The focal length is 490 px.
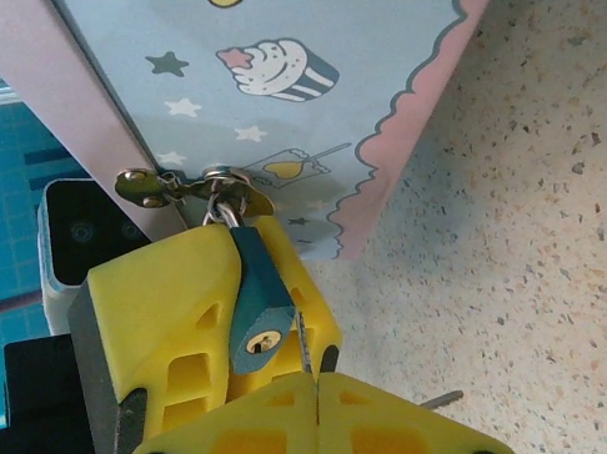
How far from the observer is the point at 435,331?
0.230 metres

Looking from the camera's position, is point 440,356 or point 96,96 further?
point 440,356

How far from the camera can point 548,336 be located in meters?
0.156

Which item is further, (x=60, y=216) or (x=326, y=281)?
(x=326, y=281)

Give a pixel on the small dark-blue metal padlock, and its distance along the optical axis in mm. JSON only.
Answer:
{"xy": [257, 301], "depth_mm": 102}

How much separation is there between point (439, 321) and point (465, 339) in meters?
0.020

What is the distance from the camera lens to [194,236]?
110 mm

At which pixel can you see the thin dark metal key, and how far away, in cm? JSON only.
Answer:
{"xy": [301, 341], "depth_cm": 11.7}

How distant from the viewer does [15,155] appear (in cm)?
77.7

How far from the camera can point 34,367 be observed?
15.1 centimetres

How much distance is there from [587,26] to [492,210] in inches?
2.66

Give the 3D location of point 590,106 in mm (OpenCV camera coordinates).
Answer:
(73, -31, 121)

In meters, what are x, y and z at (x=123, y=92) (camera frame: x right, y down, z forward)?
(-0.034, -0.025, 0.091)

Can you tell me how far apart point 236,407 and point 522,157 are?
4.58 inches

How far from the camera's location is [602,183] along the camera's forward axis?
0.123 m

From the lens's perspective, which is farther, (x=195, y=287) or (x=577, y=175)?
(x=577, y=175)

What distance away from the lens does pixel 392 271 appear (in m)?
0.262

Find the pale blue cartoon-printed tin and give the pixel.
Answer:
(285, 39)

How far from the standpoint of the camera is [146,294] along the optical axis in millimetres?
105

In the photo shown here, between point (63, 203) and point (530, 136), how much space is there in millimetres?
162
